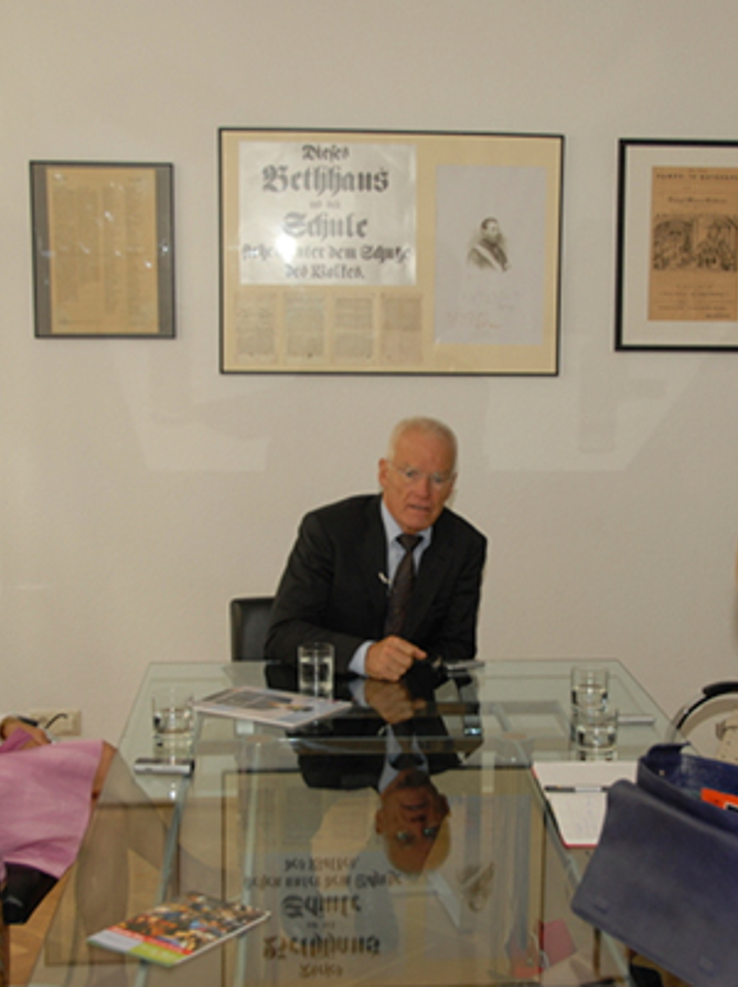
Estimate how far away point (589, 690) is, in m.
2.266
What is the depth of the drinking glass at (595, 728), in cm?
218.0
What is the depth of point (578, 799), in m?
1.858
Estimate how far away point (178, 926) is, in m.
1.446
